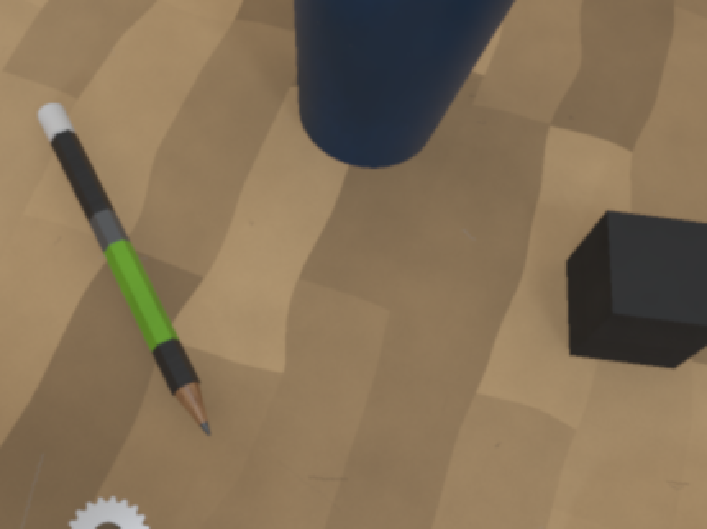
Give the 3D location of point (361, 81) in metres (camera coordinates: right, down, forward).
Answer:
(0.002, -0.056, 0.270)

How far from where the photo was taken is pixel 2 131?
0.307 metres

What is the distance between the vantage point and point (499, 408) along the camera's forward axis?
0.288m

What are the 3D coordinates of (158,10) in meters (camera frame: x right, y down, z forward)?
(-0.077, -0.100, 0.341)

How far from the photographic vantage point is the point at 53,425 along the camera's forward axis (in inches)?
10.37

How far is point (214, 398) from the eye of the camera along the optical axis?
0.275 metres

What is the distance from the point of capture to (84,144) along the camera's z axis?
0.310m

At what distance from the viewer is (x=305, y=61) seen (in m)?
0.285

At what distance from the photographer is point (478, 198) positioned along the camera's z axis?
0.323 meters

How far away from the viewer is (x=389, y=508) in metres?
0.268
